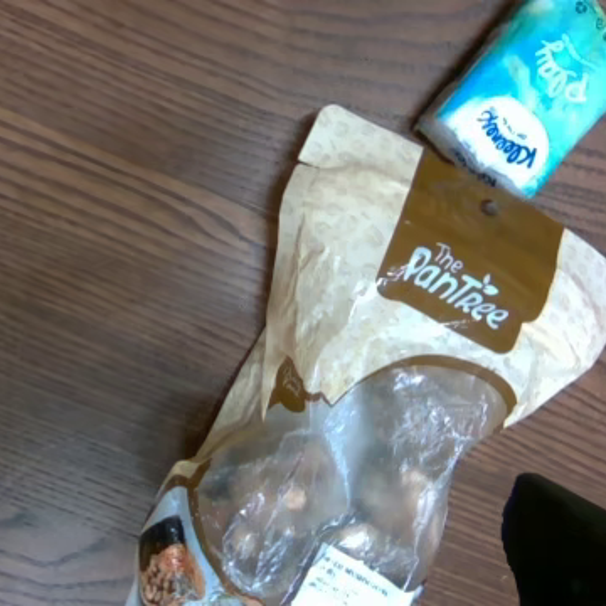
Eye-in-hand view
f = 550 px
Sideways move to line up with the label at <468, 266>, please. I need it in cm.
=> For the label at <468, 266>: 8.6 cm right.
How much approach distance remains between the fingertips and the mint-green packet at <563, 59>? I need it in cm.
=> About 15.6 cm along the axis.
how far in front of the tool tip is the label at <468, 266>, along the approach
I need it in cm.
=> 11.9 cm ahead.
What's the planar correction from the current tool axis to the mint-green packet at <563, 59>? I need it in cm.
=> Move the gripper 12.3 cm right and 6.5 cm up.
